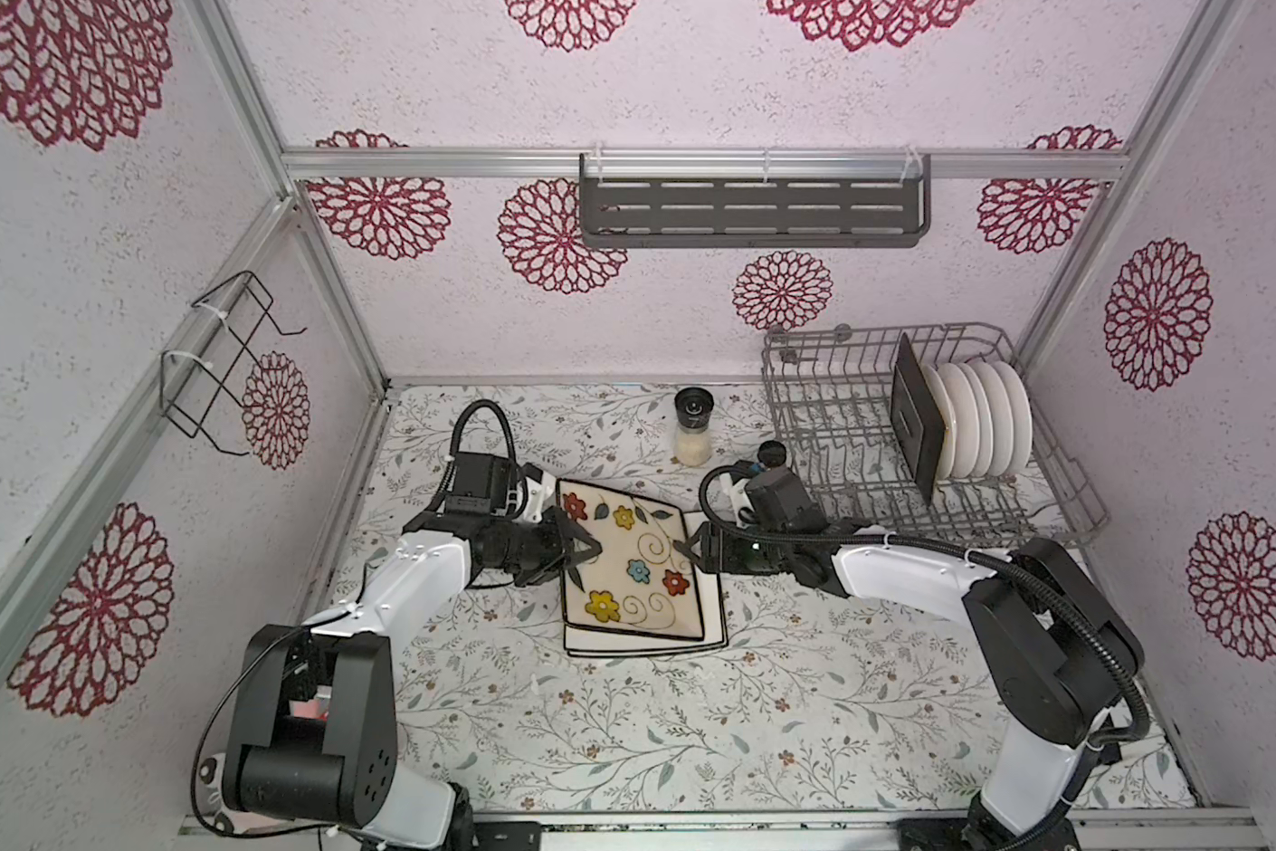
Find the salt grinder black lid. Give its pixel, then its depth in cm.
(695, 406), 104.2 cm
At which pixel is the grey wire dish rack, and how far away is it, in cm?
(829, 385), 123.4 cm
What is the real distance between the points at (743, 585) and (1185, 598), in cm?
57.6
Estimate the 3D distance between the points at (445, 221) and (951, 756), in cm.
102.0
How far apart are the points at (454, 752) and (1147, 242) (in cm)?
115.5
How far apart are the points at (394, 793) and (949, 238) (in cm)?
104.6
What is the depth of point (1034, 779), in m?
0.582
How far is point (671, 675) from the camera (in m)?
0.888
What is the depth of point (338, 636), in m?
0.474
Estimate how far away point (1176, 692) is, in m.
0.907
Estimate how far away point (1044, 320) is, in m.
1.149
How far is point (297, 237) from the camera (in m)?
1.009
